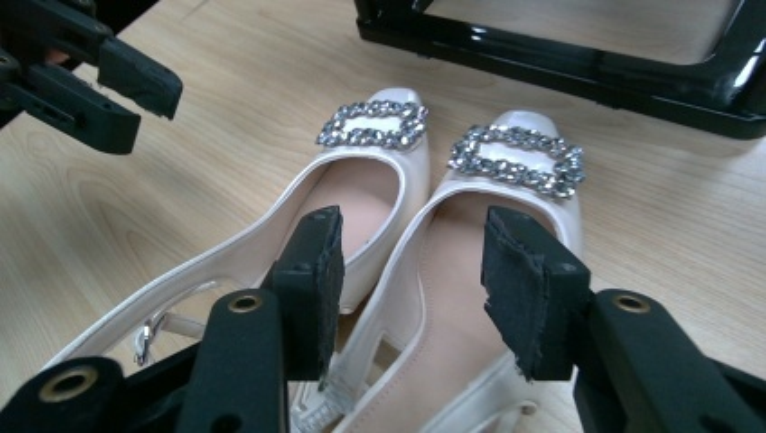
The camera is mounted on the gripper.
Q1. After a horizontal flip of the image, would the rhinestone buckle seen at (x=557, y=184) sit on the right side of the shoe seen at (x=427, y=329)? Format: JSON
A1. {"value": "no"}

Q2. Suppose someone exchanges the positions of the rhinestone buckle and the shoe; where would the rhinestone buckle sit relative to the shoe in the photo, right or left? Format: JSON
A2. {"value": "left"}

Q3. Pushing a blind up over this picture from the bottom, which disappears first: the shoe or the rhinestone buckle? Format: JSON
A3. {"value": "the shoe"}

